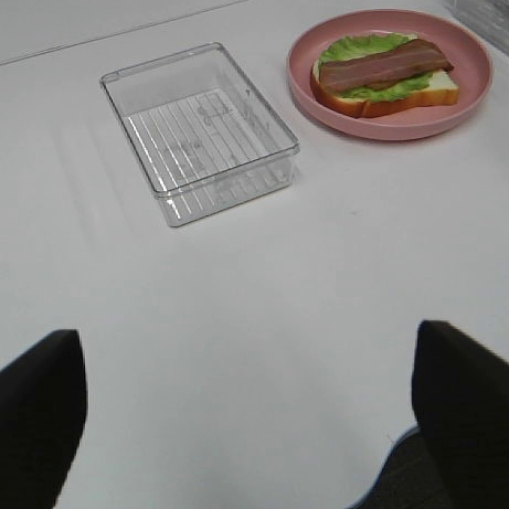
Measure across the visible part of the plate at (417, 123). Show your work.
Physical span ≈ 20.4 cm
Edges: (288, 74), (491, 74)
Span in the image = 491 - 288 = 203 px
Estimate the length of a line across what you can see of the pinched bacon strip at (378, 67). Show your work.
Physical span ≈ 13.0 cm
Edges: (320, 83), (441, 52)
Span in the image = sqrt((441 - 320)^2 + (83 - 52)^2) = 125 px
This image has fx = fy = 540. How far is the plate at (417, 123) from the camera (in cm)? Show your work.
Distance = focal length * physical span / span in the image = 540 * 20.4 / 203 = 54.3 cm
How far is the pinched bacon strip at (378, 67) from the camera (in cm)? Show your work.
Distance = focal length * physical span / span in the image = 540 * 13.0 / 125 = 56.2 cm
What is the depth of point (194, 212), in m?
0.475
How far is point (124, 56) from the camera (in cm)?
65.8
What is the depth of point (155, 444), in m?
0.354
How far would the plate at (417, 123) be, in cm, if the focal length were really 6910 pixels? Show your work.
Distance = focal length * physical span / span in the image = 6910 * 20.4 / 203 = 694.4 cm
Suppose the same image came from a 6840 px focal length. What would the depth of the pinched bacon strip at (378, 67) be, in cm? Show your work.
Distance = focal length * physical span / span in the image = 6840 * 13.0 / 125 = 711.4 cm
